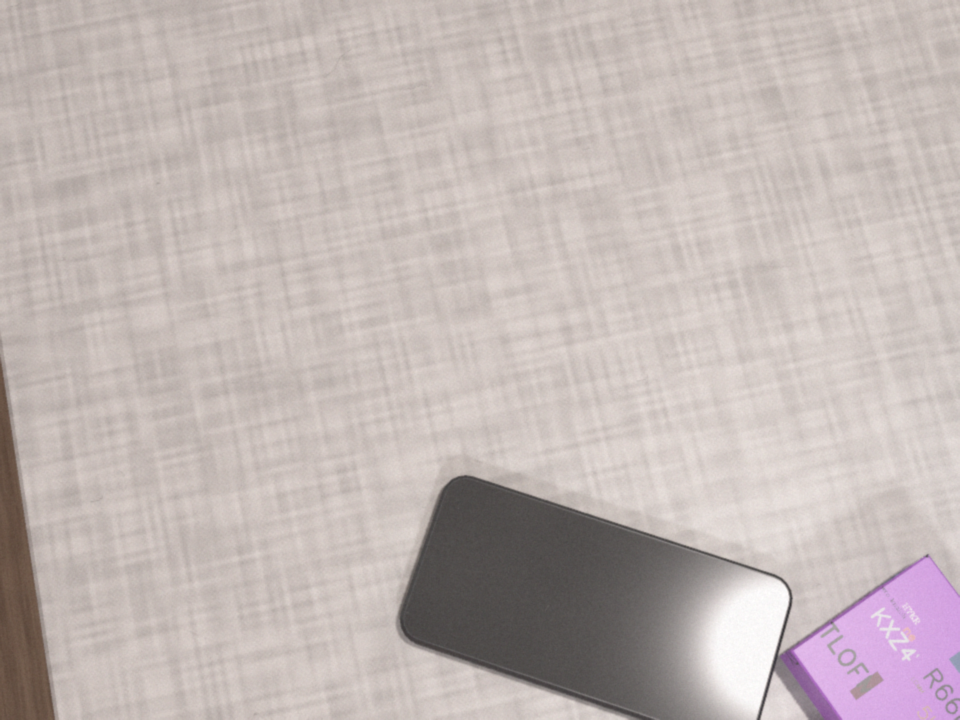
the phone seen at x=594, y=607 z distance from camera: 64.4 centimetres
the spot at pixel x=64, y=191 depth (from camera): 70.3 centimetres
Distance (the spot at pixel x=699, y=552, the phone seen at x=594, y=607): 4.9 centimetres
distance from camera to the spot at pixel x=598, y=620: 64.2 centimetres
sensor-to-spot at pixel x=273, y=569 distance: 65.7 centimetres
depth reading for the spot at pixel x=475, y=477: 66.0 centimetres
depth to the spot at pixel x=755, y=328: 68.4 centimetres
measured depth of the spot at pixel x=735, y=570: 64.8 centimetres
